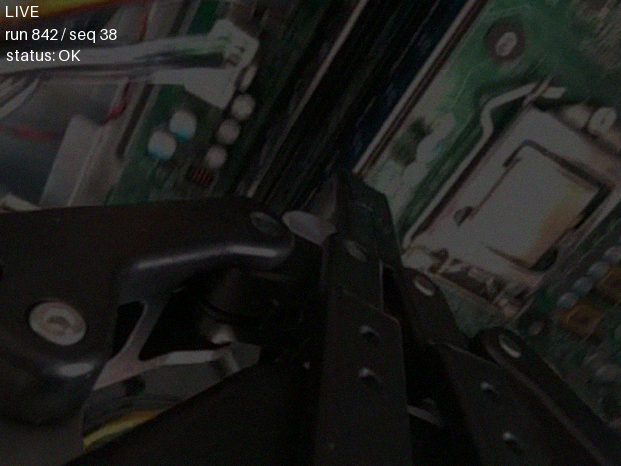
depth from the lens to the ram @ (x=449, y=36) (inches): 6.3
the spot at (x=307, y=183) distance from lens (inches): 7.5
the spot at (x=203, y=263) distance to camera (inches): 4.1
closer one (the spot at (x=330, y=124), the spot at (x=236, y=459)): spot at (x=236, y=459)
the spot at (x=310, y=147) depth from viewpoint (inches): 7.3
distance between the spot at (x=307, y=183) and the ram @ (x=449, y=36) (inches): 2.4
